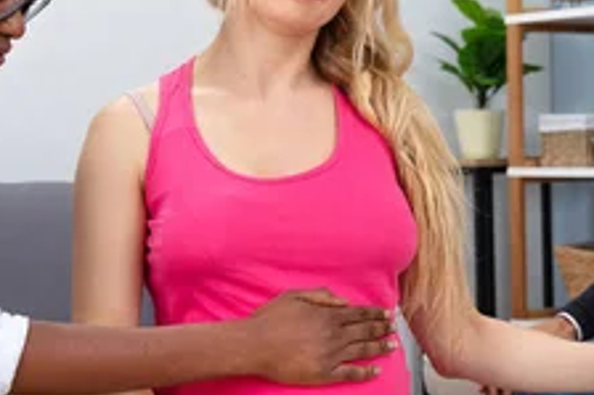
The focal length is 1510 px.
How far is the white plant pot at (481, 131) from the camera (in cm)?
403.1
